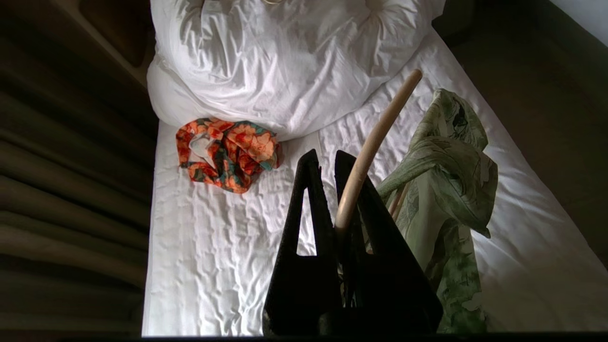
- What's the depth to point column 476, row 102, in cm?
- Looks like 85.6 cm.
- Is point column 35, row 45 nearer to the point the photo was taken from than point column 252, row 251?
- nope
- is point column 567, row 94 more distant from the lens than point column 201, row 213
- yep
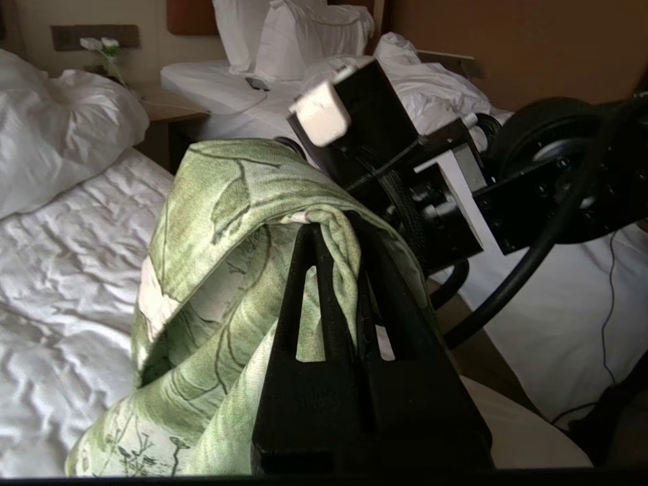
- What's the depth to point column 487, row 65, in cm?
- Looks like 213.6 cm.
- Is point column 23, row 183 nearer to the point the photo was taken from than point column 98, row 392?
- nope
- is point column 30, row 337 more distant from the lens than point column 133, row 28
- nope
